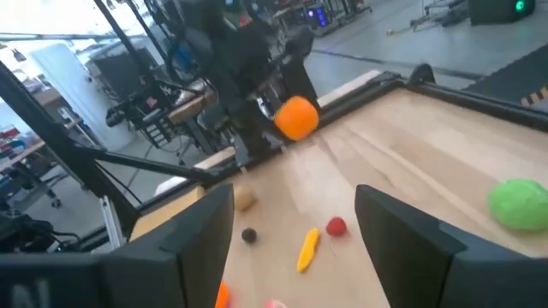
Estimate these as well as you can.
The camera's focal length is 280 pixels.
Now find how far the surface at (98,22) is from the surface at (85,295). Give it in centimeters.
551.8 centimeters
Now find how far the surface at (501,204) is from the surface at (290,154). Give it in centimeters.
40.4 centimeters
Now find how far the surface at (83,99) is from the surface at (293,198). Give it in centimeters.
532.8 centimeters
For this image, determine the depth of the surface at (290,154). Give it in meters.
0.626 meters
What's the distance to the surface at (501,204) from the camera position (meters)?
0.272 meters
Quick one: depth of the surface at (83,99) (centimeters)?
460.9 centimeters
